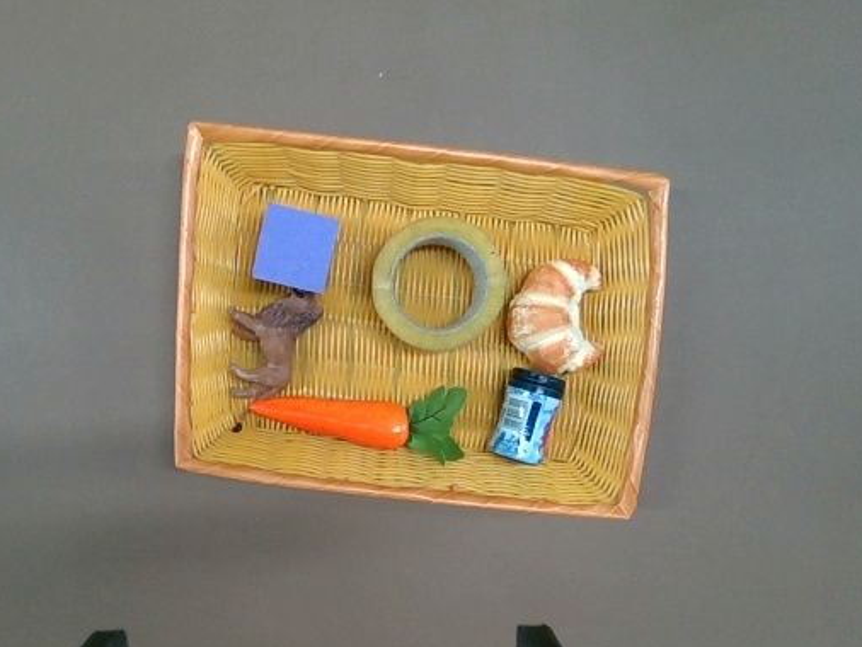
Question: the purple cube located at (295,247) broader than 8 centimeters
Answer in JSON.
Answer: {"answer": false}

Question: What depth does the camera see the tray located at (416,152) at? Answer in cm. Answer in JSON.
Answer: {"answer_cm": 51.9}

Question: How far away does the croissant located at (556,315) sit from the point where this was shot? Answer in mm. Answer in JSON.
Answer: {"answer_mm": 556}

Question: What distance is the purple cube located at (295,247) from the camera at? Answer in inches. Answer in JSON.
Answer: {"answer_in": 20.8}

